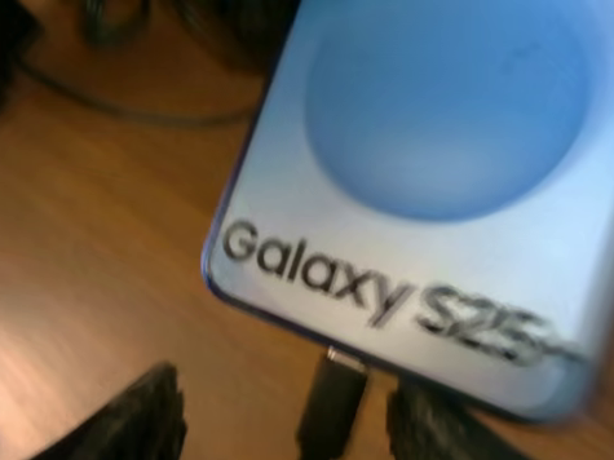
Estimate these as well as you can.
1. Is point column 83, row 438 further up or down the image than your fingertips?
Down.
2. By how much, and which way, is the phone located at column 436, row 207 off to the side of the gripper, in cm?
3 centimeters right.
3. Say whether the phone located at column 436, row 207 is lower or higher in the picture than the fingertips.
Higher.
